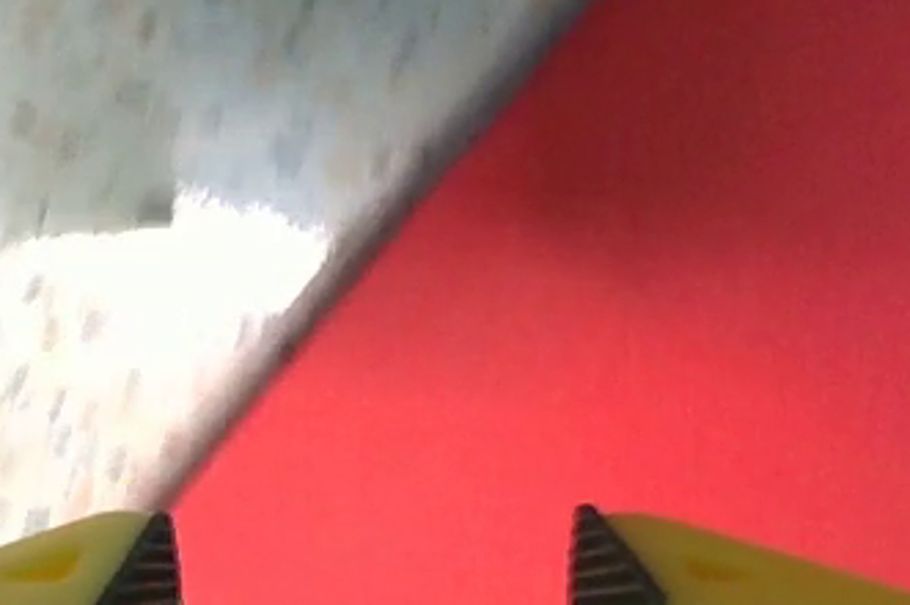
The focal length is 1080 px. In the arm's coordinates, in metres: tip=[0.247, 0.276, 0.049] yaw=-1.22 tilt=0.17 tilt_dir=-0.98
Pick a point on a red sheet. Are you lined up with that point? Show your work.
Red sheet: at (837, 262)
Where the gripper would land: (321, 327)
Offset right in the image ≈ 0.063 m
Offset up in the image ≈ 0.004 m
Image right, in the arm's axes = (cos(yaw), sin(yaw)) = (cos(-1.22), sin(-1.22)) = (0.344, -0.939)
Image up, in the arm's axes = (-sin(yaw), cos(yaw)) = (0.939, 0.344)
Move = offset right × image right + offset up × image up = 0.063 × (0.344, -0.939) + 0.004 × (0.939, 0.344) = (0.025, -0.058) m
Target = tip + move = (0.247, 0.276) + (0.025, -0.058) = (0.272, 0.218) m
Length of the move = √(0.025² + (-0.058)²) = 0.063 m
Lined up (within 0.02 m)? 0.063 ≥ 0.02, so no
